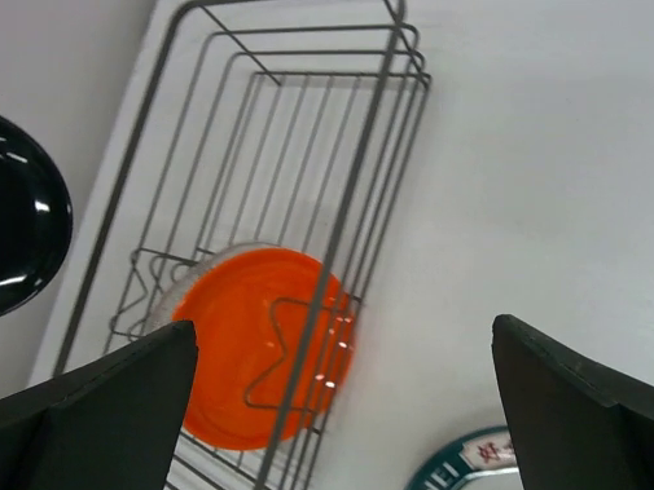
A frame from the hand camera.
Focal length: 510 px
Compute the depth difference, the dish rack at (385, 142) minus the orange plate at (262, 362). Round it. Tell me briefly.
Around 8 cm, I think.
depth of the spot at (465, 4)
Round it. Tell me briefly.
Depth: 44 cm.
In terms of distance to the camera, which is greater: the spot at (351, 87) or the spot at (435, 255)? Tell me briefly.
the spot at (351, 87)
